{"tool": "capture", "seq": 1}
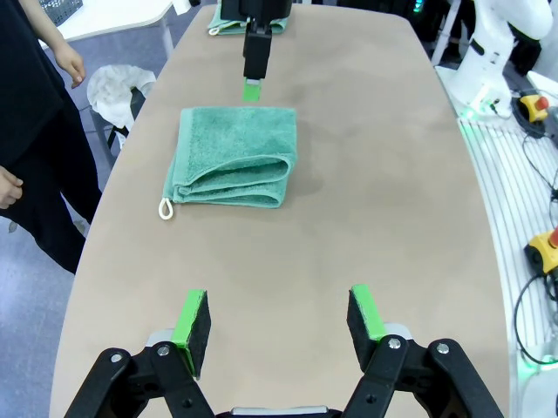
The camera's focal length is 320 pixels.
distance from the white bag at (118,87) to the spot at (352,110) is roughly 1140 millimeters
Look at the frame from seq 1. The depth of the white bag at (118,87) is 1201 millimeters.
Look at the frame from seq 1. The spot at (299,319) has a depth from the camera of 352 millimeters.
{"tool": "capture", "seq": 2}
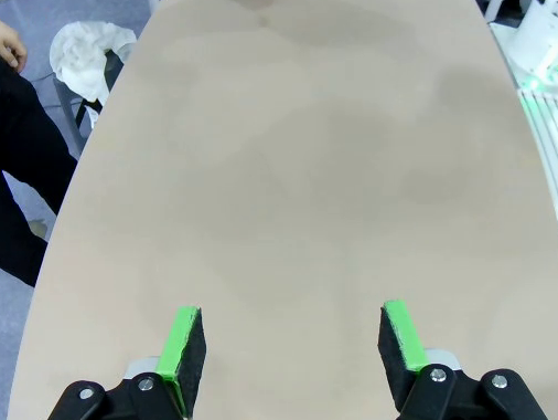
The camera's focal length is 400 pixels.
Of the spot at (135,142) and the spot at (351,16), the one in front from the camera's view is the spot at (135,142).
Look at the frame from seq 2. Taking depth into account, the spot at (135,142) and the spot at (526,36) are 798 millimeters apart.
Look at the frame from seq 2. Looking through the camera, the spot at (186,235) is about 409 millimeters away.
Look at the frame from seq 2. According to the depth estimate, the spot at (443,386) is 88 millimeters from the camera.
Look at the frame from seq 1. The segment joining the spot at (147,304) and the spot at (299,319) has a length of 186 millimeters.
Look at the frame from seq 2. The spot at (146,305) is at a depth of 372 millimeters.
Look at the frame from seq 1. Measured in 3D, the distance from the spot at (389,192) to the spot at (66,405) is 533 millimeters.
